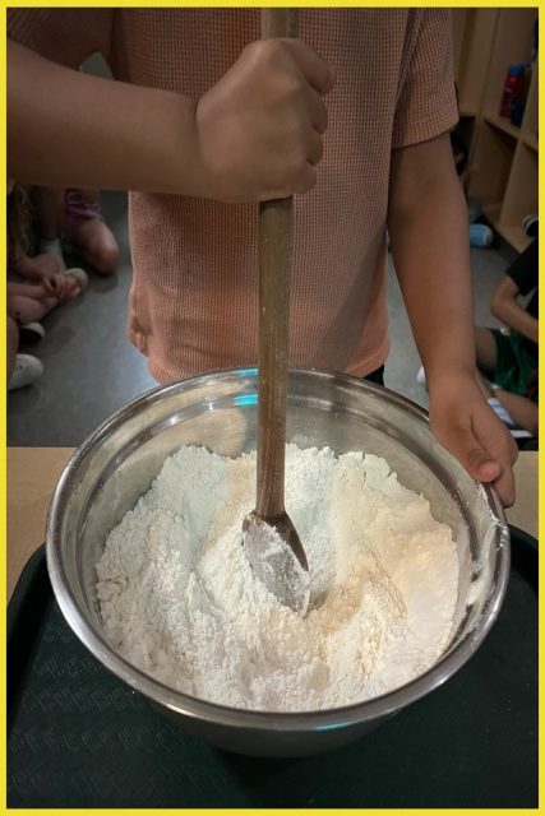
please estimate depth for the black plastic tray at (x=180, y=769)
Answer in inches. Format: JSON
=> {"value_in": 23.0}
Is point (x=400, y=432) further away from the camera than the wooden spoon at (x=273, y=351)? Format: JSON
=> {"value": true}
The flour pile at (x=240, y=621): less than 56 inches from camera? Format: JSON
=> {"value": true}
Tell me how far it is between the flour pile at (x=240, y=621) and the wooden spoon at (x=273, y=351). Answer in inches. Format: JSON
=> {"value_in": 6.9}
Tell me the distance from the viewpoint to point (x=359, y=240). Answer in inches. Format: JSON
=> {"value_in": 27.7}
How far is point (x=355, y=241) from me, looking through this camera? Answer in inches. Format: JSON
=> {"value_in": 27.7}
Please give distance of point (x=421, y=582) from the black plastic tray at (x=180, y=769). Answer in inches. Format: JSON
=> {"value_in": 7.4}
